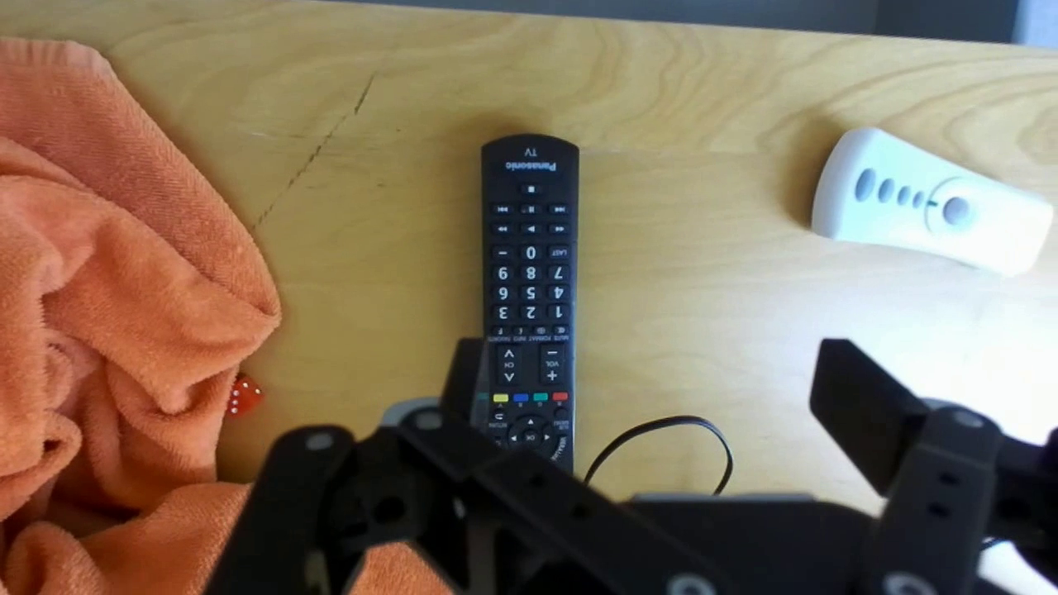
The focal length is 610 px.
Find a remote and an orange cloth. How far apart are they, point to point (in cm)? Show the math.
Remote: at (531, 162), depth: about 30.3 cm
Orange cloth: at (141, 300), depth: about 28.9 cm
Difference in the image plane: about 19.8 cm
Depth difference = 30.3 - 28.9 = 1.4 cm
Total distance = sqrt(difference in the image plane^2 + depth difference^2) = sqrt(19.8^2 + 1.4^2) = 19.8 cm
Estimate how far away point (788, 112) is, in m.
0.336
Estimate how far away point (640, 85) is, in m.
0.326
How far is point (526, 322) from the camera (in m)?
0.320
